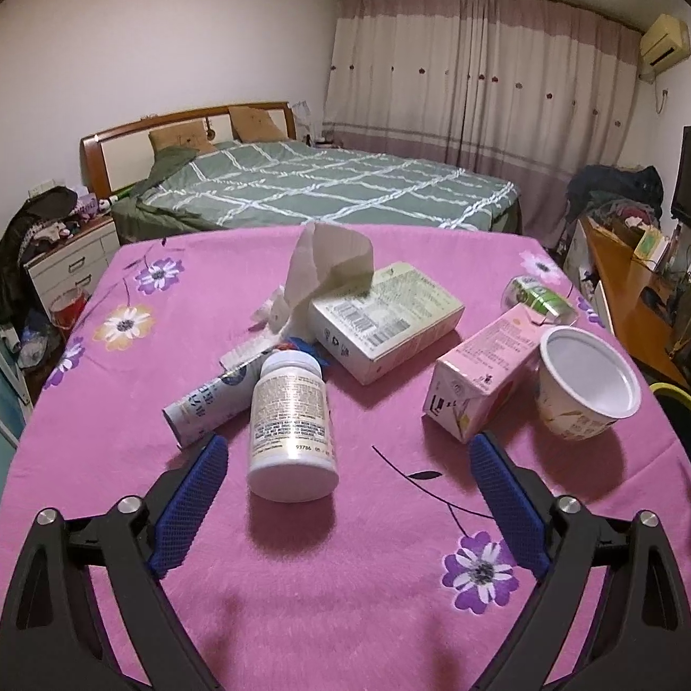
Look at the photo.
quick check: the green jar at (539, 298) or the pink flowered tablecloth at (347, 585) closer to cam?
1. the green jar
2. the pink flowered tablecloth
2
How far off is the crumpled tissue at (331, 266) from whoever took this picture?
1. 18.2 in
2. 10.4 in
2
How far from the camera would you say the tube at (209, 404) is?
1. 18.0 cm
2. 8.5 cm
1
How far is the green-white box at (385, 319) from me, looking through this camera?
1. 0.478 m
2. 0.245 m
2
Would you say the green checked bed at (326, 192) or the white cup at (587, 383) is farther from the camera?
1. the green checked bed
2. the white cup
1
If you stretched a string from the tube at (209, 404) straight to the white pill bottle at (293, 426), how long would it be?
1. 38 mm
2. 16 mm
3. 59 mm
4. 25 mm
3
